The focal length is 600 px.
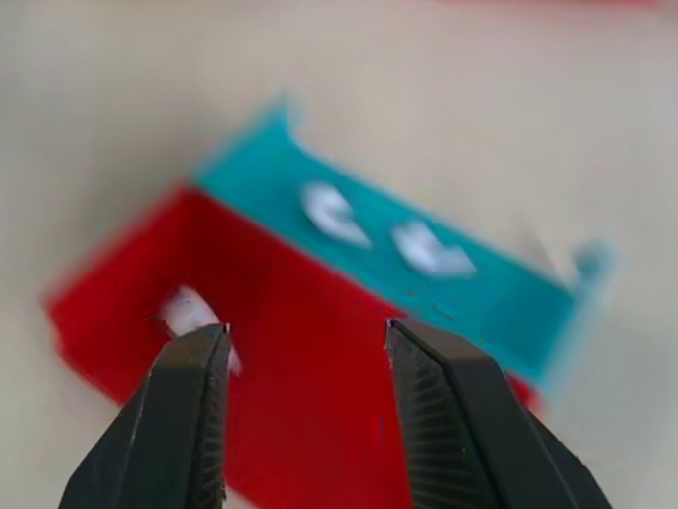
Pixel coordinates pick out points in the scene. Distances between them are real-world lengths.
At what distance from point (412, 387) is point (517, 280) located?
0.19 metres

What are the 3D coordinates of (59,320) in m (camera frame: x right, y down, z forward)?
(-0.098, 0.023, 0.196)

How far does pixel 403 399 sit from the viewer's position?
92 mm

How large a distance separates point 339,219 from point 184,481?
215 mm

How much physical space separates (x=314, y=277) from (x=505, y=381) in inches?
6.40

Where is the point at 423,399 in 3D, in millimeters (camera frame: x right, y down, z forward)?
(11, 20, 81)

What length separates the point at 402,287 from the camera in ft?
0.82

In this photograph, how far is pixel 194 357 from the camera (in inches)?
2.99

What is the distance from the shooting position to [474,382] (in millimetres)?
73

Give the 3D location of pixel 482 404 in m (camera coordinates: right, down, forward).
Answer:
(0.017, 0.017, 0.069)

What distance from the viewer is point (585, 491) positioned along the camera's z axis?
0.06 m

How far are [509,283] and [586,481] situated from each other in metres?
0.20

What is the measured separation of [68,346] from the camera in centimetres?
20.4

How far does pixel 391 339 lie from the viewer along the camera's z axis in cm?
9.8

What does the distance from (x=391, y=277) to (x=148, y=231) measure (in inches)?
4.03

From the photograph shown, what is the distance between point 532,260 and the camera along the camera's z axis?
290 millimetres

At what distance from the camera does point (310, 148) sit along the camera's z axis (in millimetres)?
312
